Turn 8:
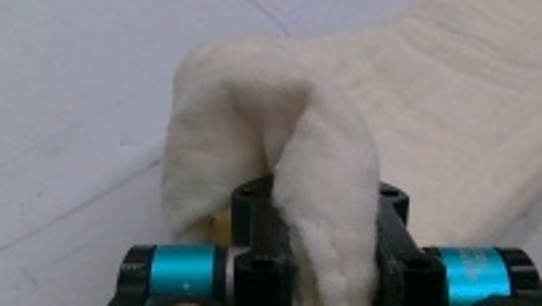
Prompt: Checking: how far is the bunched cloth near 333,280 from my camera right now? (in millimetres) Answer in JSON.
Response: {"result_mm": 82}

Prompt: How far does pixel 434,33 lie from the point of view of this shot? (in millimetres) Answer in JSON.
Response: {"result_mm": 194}

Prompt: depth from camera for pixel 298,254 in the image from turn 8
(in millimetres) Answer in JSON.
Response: {"result_mm": 85}

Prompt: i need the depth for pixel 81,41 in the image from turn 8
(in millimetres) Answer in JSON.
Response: {"result_mm": 192}

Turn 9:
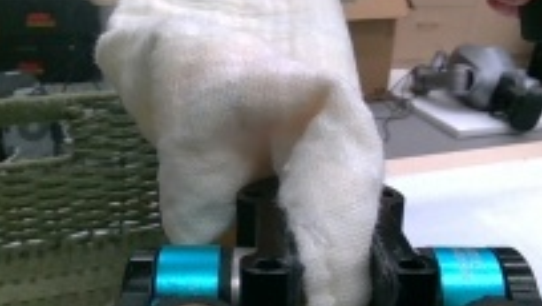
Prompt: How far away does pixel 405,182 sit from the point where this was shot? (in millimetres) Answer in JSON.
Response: {"result_mm": 577}

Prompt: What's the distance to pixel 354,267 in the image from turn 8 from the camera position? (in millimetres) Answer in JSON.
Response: {"result_mm": 84}

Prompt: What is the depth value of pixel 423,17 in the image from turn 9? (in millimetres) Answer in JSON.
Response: {"result_mm": 3153}

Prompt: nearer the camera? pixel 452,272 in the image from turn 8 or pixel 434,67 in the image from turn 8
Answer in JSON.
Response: {"result": "pixel 452,272 in the image from turn 8"}

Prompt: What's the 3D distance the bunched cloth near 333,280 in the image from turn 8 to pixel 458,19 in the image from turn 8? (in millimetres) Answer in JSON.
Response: {"result_mm": 143}

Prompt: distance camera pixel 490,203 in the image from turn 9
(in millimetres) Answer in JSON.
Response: {"result_mm": 550}

